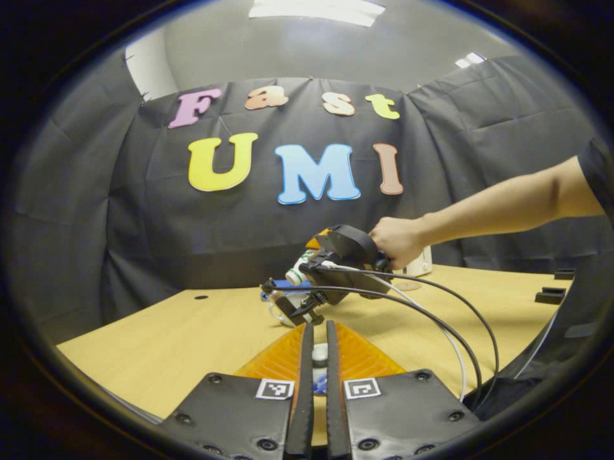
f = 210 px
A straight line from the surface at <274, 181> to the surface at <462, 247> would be 101.2cm long.
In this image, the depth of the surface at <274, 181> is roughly 91.8cm.
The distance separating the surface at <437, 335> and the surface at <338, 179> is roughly 85.8cm.
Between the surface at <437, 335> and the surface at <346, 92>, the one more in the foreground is the surface at <437, 335>.
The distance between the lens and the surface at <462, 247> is 81.8cm.
